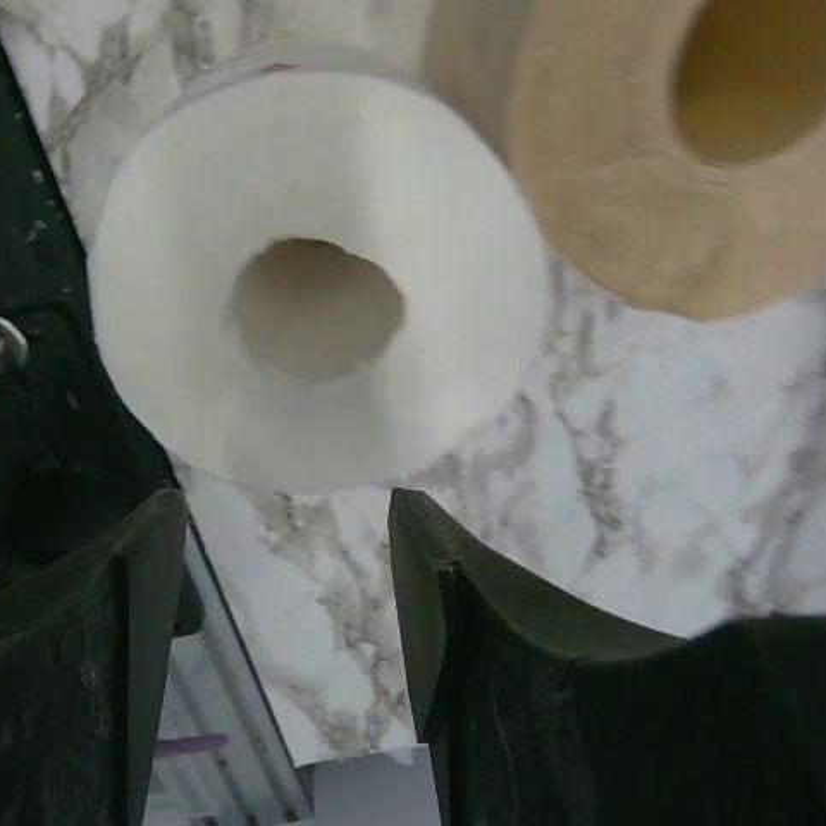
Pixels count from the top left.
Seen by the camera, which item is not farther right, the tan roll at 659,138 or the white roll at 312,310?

The white roll

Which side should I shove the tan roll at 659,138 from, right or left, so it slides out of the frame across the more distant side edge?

Right

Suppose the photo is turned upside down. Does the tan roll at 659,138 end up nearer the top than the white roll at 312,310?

No

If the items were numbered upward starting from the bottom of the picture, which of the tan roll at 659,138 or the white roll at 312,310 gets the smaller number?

The white roll

